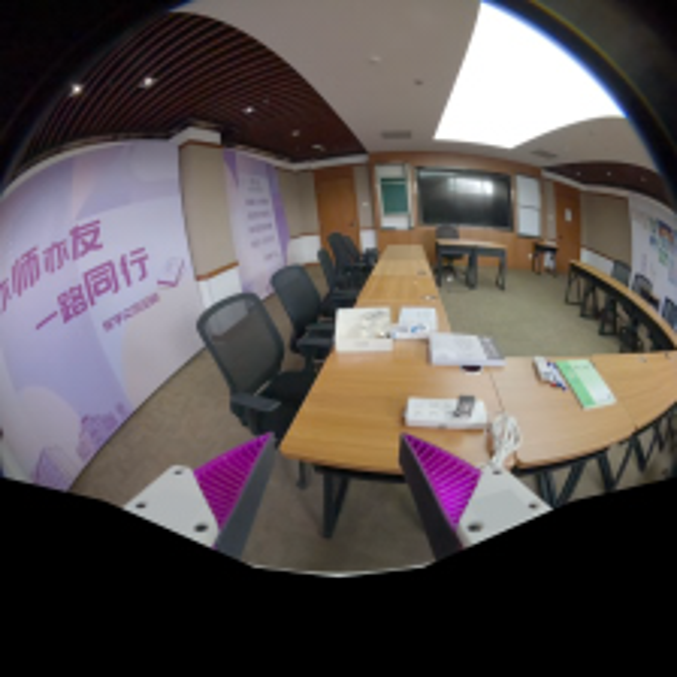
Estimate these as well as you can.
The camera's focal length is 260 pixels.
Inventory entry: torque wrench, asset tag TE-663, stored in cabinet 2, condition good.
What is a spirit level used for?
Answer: A spirit level is used to check whether a surface is level or upright.
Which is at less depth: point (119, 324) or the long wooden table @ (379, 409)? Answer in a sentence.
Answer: Of the two, point (119, 324) and the long wooden table @ (379, 409), the one nearest the camera is the long wooden table @ (379, 409).
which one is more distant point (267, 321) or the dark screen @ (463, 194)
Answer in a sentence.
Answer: Between point (267, 321) and the dark screen @ (463, 194), the greater distance from the camera belongs to the dark screen @ (463, 194).
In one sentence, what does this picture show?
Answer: A wide-angle view past two open gripper fingers with magenta ridged pads shows a meeting room with wooden tables, dark chairs and a wall-mounted screen.
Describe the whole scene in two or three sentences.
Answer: This is a meeting room with wooden tables arranged around an open floor, and dark mesh-backed chairs beside them. Boxes, a white cable and some printed items lie on the nearest tables. A large dark screen hangs on the far wall, and purple panels with Chinese writing cover the left side.
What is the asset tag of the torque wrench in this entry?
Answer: The torque wrench's asset tag is TE-663.
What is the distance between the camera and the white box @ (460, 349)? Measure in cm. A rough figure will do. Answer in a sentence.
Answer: Along the camera's viewing axis, the white box @ (460, 349) is 90 centimeters out.
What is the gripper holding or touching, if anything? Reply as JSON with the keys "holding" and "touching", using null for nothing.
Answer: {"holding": null, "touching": null}
